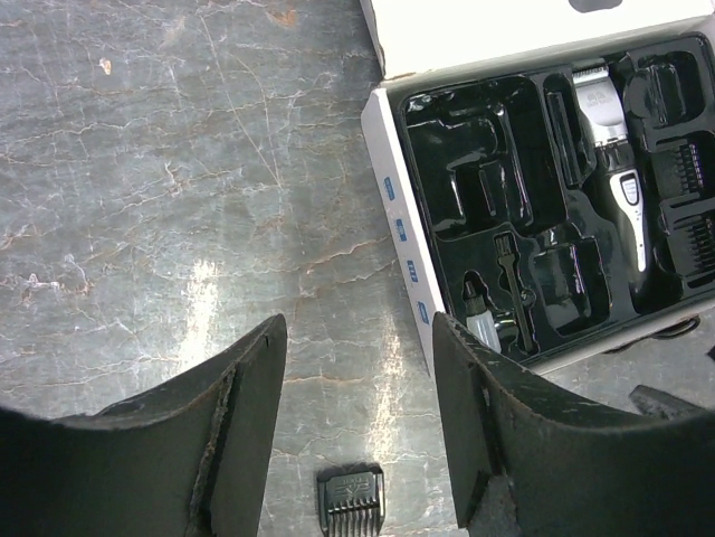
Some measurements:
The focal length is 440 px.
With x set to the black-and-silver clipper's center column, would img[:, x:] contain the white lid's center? No
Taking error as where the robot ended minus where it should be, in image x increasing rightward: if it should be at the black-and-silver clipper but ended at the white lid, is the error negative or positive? Negative
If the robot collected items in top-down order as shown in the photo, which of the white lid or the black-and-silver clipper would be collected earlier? The white lid
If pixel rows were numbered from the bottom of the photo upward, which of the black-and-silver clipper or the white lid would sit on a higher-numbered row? The white lid
